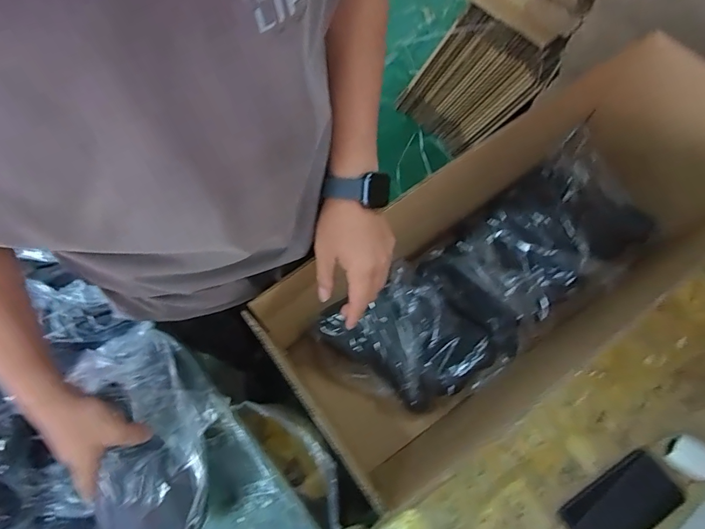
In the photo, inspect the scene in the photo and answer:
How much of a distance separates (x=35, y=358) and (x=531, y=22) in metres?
1.232

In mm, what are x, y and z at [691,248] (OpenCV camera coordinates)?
(462, -20, 569)

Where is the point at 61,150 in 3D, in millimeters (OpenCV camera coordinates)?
(-157, -61, 202)

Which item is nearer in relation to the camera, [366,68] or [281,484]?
[366,68]

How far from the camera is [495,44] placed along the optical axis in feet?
4.042

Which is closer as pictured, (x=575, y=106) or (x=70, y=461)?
(x=70, y=461)

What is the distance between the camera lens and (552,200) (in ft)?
2.952

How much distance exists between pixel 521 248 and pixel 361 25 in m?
0.534

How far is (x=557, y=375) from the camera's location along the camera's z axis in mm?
627

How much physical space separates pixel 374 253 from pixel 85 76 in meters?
0.309

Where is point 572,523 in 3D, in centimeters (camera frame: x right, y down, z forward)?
(31.1, 37.1, 56.1)

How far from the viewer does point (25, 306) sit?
15.99 inches

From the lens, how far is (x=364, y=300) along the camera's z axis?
44.4 cm

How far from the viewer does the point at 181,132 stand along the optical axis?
0.743 ft

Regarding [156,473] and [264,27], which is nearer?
[264,27]

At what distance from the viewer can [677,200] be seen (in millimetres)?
839

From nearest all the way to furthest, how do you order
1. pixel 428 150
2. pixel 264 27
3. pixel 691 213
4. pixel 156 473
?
pixel 264 27 < pixel 156 473 < pixel 691 213 < pixel 428 150

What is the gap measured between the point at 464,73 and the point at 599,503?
4.175 ft

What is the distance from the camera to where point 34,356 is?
397mm

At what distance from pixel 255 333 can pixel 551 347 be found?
489 mm

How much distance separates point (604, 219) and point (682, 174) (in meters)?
0.150

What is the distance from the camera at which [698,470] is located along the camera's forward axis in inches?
22.29

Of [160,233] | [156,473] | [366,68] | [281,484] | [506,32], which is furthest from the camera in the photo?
[506,32]
